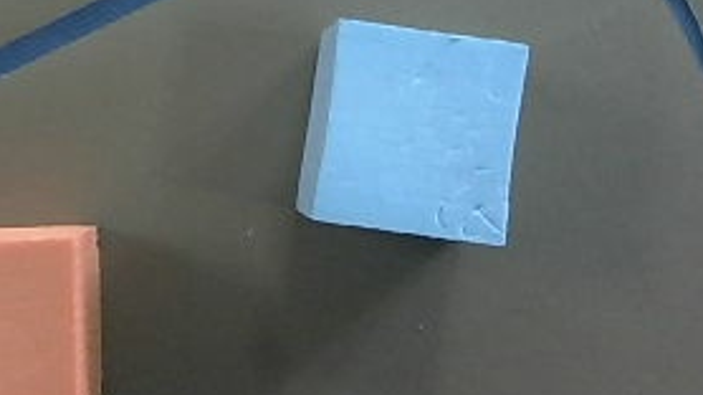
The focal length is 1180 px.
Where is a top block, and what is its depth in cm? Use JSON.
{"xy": [415, 107], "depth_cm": 35.7}
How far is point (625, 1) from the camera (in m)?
0.42
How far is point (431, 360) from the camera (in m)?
0.41
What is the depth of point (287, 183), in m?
0.41
